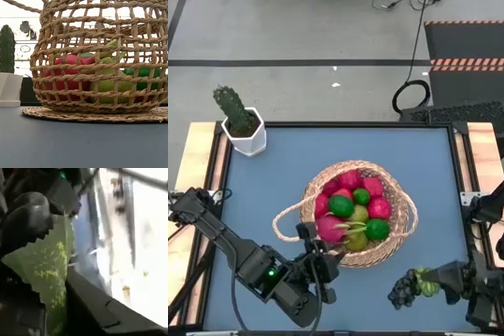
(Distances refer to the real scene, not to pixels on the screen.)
distance from the spot at column 135, row 257 to the spot at column 101, row 296 is roughly 4.82 metres
From the lens, the spot at column 141, row 298 is about 4.97 metres away.
The distance separating the spot at column 135, row 200 and the spot at column 146, row 297 is roughly 1.74 metres.
Measured from the camera, the farther of the spot at column 146, row 297 and the spot at column 101, row 296 is the spot at column 146, row 297.
The distance between the lens and the spot at column 135, row 257 is 4.81 metres.
The spot at column 135, row 200 lies at roughly 4.47 metres from the camera.
